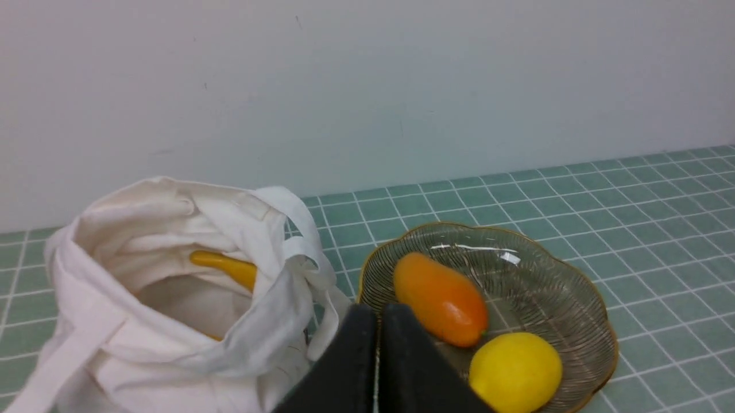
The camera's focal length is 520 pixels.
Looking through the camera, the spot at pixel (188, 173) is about 61 cm away.
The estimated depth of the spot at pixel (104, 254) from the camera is 40 cm.
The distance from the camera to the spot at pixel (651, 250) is 67 cm.
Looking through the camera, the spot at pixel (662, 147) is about 84 cm away.
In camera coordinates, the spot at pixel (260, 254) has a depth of 41 cm.
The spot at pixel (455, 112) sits 67 cm from the camera.
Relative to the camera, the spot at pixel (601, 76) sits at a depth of 71 cm.
